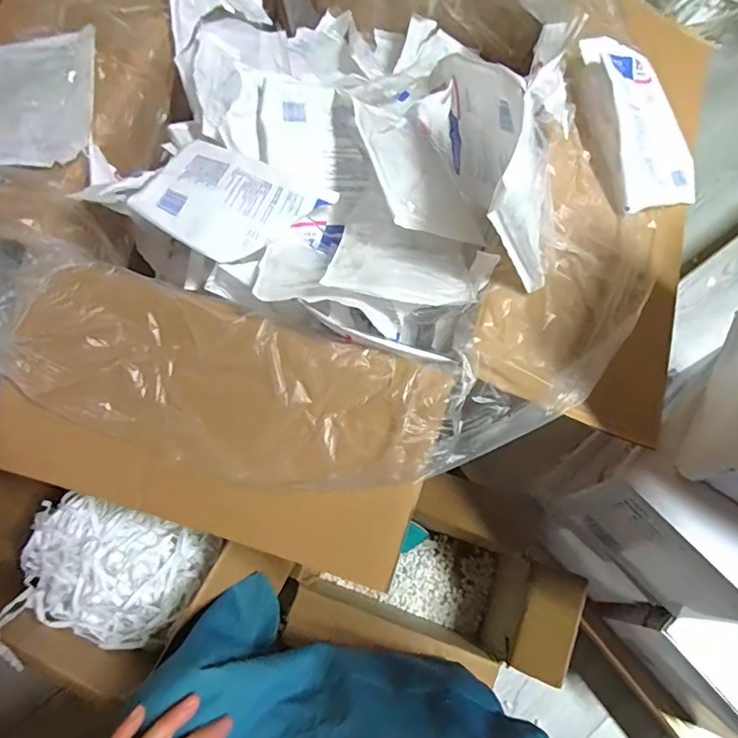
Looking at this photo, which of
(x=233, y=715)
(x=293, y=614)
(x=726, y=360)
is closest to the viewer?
(x=233, y=715)

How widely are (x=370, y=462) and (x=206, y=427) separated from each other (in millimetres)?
146

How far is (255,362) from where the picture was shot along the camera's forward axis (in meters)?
0.44

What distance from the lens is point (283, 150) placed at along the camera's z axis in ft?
1.76

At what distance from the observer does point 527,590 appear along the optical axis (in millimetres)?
671

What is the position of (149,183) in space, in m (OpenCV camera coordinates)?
(-0.195, -0.165, 0.482)

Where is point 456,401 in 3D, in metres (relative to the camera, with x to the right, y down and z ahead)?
(0.075, 0.028, 0.430)

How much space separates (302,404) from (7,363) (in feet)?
0.84

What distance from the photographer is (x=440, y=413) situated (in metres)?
0.42

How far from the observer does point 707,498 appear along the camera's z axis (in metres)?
0.46

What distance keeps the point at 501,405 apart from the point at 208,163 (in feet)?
1.17

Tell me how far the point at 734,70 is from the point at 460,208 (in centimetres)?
122.5

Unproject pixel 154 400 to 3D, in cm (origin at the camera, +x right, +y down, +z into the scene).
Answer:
(-18.5, 2.9, 45.5)

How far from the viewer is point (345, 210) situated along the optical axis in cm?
53.7

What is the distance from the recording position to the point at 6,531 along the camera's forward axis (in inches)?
27.11

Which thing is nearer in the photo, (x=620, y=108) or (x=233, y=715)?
(x=233, y=715)

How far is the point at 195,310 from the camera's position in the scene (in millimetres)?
460

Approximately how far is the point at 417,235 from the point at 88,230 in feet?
1.07

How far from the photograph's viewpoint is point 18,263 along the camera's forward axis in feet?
1.53

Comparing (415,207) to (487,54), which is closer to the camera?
(415,207)

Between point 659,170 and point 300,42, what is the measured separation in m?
0.45

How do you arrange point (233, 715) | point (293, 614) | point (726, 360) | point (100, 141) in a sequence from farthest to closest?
point (293, 614)
point (100, 141)
point (726, 360)
point (233, 715)

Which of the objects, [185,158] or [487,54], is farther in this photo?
[487,54]
